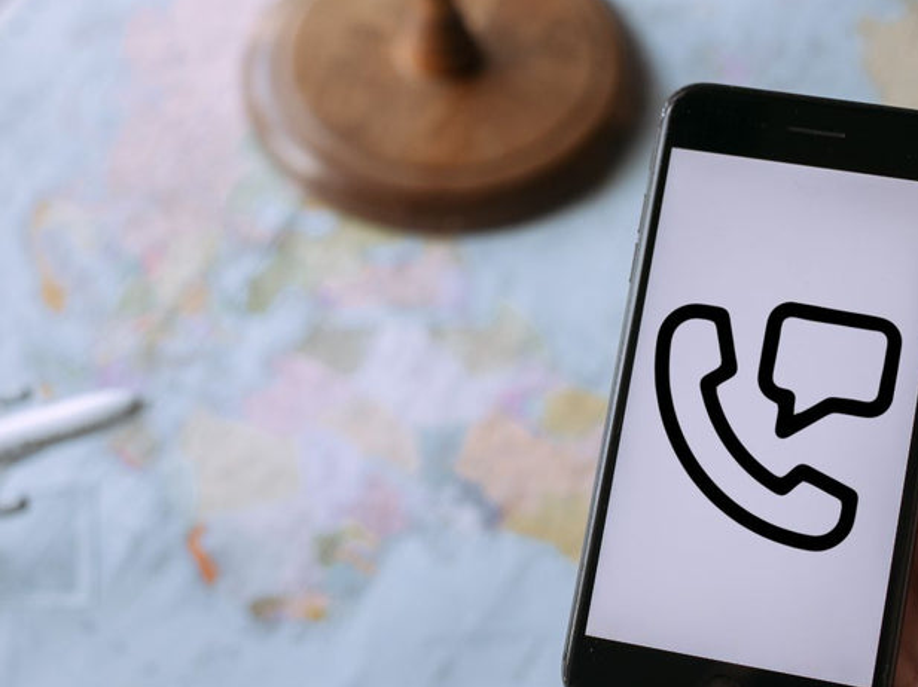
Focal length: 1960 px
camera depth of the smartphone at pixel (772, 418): 0.49 m.
